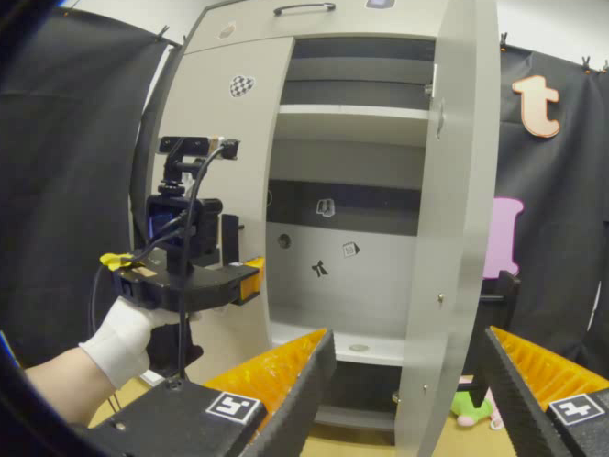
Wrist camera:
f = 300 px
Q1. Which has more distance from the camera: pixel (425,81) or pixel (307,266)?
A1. I think pixel (307,266).

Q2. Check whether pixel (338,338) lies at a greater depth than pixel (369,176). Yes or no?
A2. no

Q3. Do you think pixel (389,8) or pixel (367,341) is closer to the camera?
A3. That's pixel (389,8).

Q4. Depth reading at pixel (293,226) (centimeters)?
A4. I'd estimate 44.4cm.

